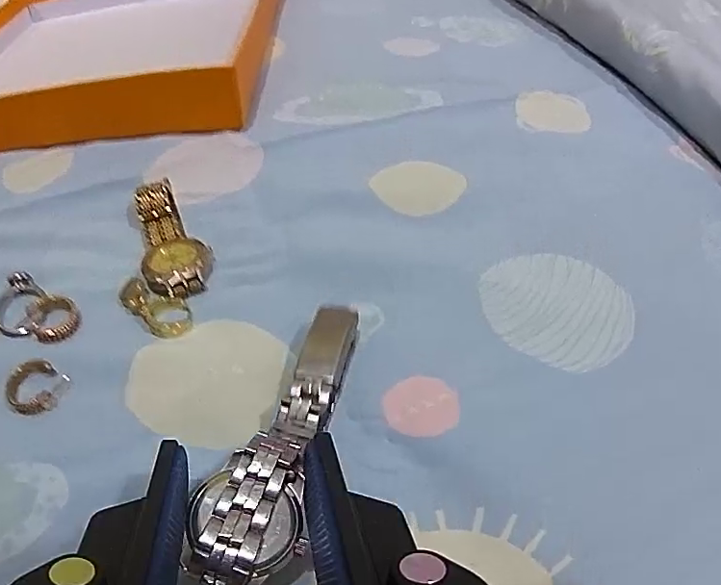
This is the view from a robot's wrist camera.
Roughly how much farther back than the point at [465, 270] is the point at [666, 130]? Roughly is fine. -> 0.06 metres.
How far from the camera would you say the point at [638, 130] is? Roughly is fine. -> 0.25 metres.
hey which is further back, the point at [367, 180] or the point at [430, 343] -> The point at [367, 180].
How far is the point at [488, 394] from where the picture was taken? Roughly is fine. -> 0.16 metres.
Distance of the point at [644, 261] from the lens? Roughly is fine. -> 0.19 metres.
